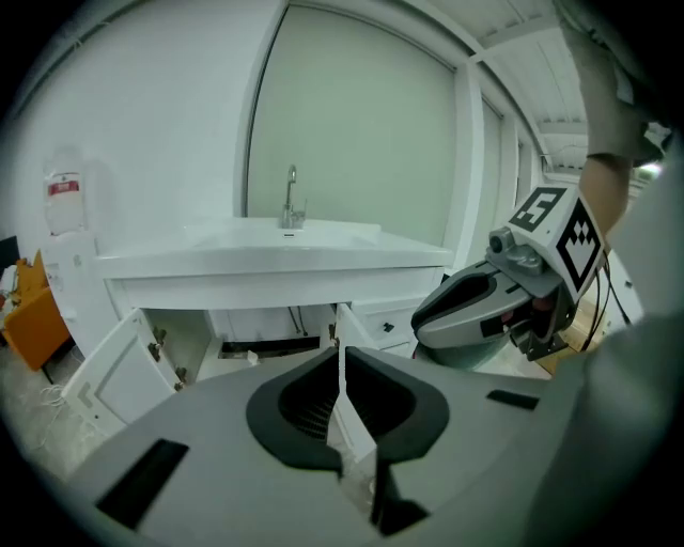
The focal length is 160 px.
Operator: Estimate depth: the open cabinet at (x=257, y=331). Report lengths in cm. Digits only.
Robot: 95.0
Operator: What distance is the spot at (x=208, y=282) from the camera at, in cm? Digits only.
Robot: 29.6
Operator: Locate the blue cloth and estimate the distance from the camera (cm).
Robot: not in the image
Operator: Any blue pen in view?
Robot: no
